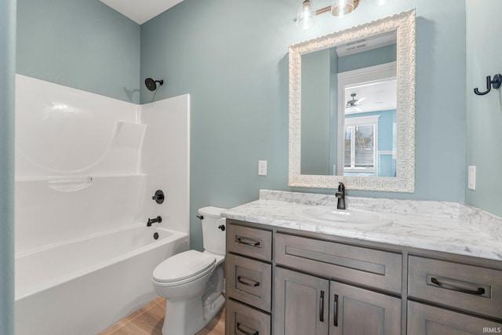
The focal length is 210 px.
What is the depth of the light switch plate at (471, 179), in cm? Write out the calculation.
Edge pixels: (472, 165), (471, 190)
Actual size ~ 12.8 cm
Size in pixels = sqrt((472 - 471)**2 + (190 - 165)**2) = 25 px
Depth = focal length * actual size / size in pixels = 210 * 12.8 / 25 = 107.5 cm
